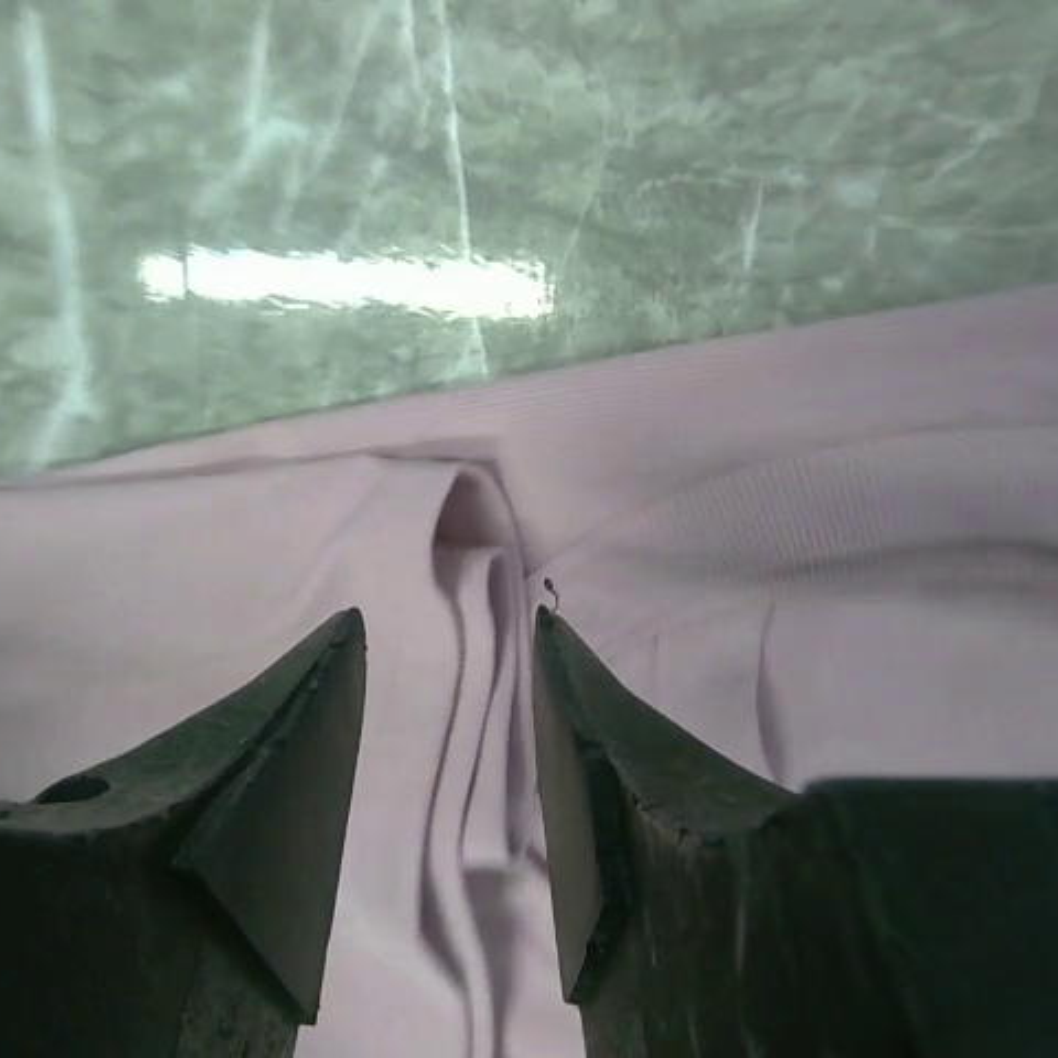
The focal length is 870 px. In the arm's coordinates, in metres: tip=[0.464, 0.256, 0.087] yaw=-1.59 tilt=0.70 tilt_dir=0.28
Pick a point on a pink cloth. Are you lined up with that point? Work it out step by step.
Pink cloth: at (862, 545)
Spot straight below the gripper: (527, 538)
Error right in the image ≈ 0.079 m
Error up in the image ≈ 0.002 m
Image right, in the arm's axes = (cos(yaw), sin(yaw)) = (cos(-1.59), sin(-1.59)) = (-0.019, -1.000)
Image up, in the arm's axes = (-sin(yaw), cos(yaw)) = (1.000, -0.019)
Move = error right * image right + error up * image up = 0.079 * (-0.019, -1.000) + 0.002 * (1.000, -0.019) = (0.000, -0.079) m
Goal = tip + move = (0.464, 0.256) + (0.000, -0.079) = (0.464, 0.177) m
Distance to move = sqrt(0.000^2 + (-0.079)^2) = 0.079 m
Lined up (within 0.02 m)? 0.079 >= 0.02, so no
